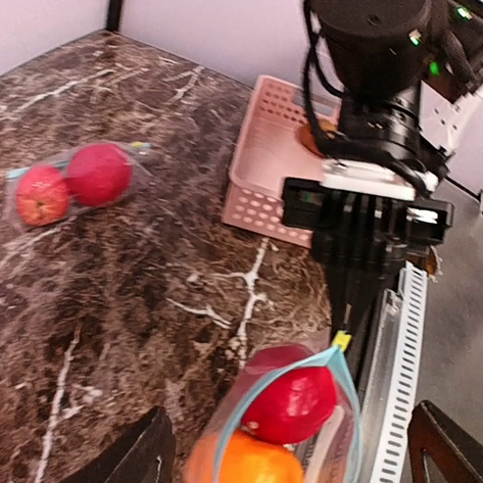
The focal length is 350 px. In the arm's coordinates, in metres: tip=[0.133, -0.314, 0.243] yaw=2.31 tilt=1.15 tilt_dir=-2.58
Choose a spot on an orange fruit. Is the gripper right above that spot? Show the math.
Orange fruit: pixel (250, 460)
Spot straight below the gripper: (219, 453)
Error right in the picture ≈ 0.021 m
Error up in the picture ≈ -0.003 m
Picture right, in the arm's axes = (cos(yaw), sin(yaw)) = (cos(2.31), sin(2.31)) = (-0.674, 0.739)
Picture up, in the arm's axes = (-sin(yaw), cos(yaw)) = (-0.739, -0.674)
Move = error right · picture right + error up · picture up = 0.021 · (-0.674, 0.739) + (-0.003) · (-0.739, -0.674) = (-0.012, 0.018) m
Target = tip + move = (0.133, -0.314) + (-0.012, 0.018) = (0.121, -0.296) m
Length of the move = √((-0.012)² + 0.018²) = 0.022 m
Lined up (within 0.02 m)? 0.022 ≥ 0.02, so no
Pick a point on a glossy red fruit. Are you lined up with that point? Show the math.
Glossy red fruit: pixel (99, 172)
Spot straight below the gripper: (219, 453)
Error right in the picture ≈ -0.147 m
Error up in the picture ≈ 0.248 m
Picture right, in the arm's axes = (cos(yaw), sin(yaw)) = (cos(2.31), sin(2.31)) = (-0.674, 0.739)
Picture up, in the arm's axes = (-sin(yaw), cos(yaw)) = (-0.739, -0.674)
Move = error right · picture right + error up · picture up = -0.147 · (-0.674, 0.739) + 0.248 · (-0.739, -0.674) = (-0.084, -0.276) m
Target = tip + move = (0.133, -0.314) + (-0.084, -0.276) = (0.049, -0.590) m
Length of the move = √((-0.084)² + (-0.276)²) = 0.288 m
Lined up (within 0.02 m)? 0.288 ≥ 0.02, so no
